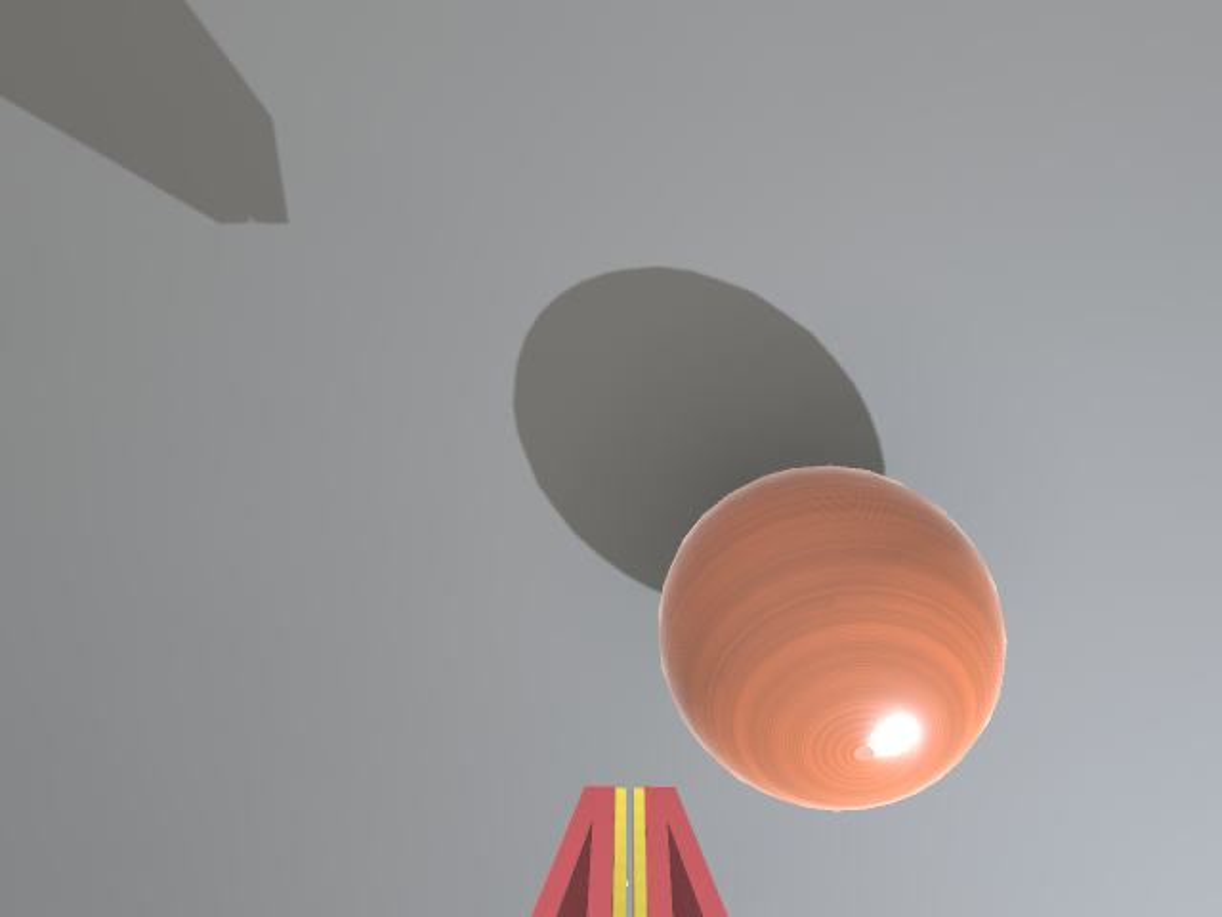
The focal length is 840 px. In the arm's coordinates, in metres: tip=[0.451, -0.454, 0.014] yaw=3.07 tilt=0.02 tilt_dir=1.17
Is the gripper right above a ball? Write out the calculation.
Ball: at (831, 637)
Where the gripper would land: (632, 499)
Offset right in the image ≈ 0.033 m
Offset up in the image ≈ 0.006 m, after correcting for the viewing angle (in raw pixels, the point is below the landing spot)
Image right, in the arm's axes = (cos(yaw), sin(yaw)) = (cos(3.07), sin(3.07)) = (-0.997, 0.072)
Image up, in the arm's axes = (-sin(yaw), cos(yaw)) = (-0.072, -0.997)
Move = offset right × image right + offset up × image up = 0.033 × (-0.997, 0.072) + 0.006 × (-0.072, -0.997) = (-0.033, -0.004) m
Target = tip + move = (0.451, -0.454) + (-0.033, -0.004) = (0.418, -0.458) m
Length of the move = √((-0.033)² + (-0.004)²) = 0.033 m
Lined up (within 0.02 m)? 0.033 ≥ 0.02, so no
